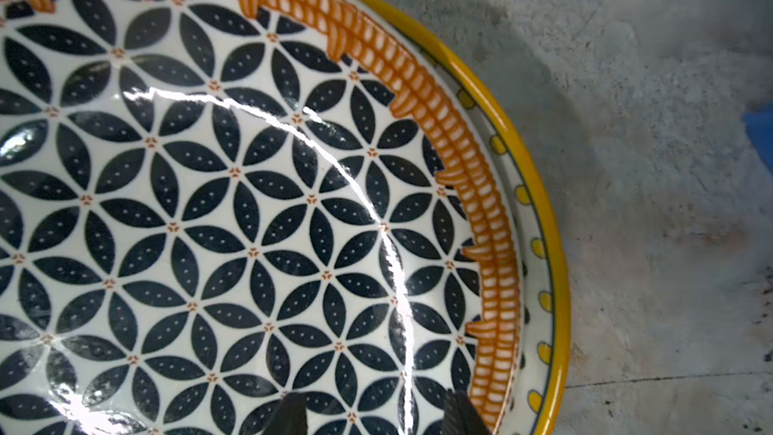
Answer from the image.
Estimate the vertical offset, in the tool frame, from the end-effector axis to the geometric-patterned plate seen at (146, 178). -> up 2.8 cm
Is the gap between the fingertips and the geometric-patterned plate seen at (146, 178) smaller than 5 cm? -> no
